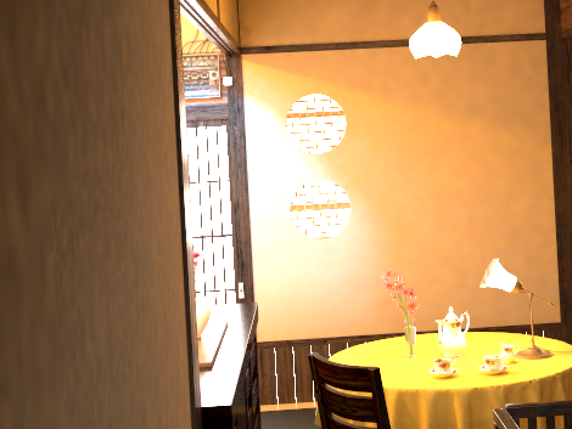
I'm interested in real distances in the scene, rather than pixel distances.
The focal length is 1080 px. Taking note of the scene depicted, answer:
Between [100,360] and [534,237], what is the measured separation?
579 cm

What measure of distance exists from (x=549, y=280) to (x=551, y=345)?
6.42ft

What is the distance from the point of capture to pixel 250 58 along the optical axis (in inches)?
294

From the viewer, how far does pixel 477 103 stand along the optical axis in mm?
7466

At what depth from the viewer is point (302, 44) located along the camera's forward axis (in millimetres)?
7449

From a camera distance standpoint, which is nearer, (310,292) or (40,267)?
(40,267)

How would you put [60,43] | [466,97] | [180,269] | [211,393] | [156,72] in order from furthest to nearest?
[466,97]
[211,393]
[180,269]
[156,72]
[60,43]

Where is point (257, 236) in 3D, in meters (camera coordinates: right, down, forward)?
(-0.19, 0.15, 7.56)

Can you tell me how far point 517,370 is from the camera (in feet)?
17.0

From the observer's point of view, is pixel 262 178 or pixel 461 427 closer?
pixel 461 427

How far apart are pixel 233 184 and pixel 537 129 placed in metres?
2.17

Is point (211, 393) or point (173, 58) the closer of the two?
point (173, 58)

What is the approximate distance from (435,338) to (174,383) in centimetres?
306

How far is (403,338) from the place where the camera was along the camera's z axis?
6.12 m

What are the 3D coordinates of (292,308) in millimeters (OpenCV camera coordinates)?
(51, 648, 7601)

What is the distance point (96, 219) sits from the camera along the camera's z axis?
216cm

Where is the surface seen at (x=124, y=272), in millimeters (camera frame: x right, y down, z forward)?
(-356, 128, 2453)

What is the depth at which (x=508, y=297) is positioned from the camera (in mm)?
7572

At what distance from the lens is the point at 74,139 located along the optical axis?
198cm

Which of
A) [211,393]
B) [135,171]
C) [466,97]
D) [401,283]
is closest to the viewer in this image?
[135,171]

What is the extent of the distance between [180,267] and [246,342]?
57.2 inches

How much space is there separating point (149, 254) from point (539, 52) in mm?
5215

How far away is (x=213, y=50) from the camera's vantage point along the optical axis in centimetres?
746
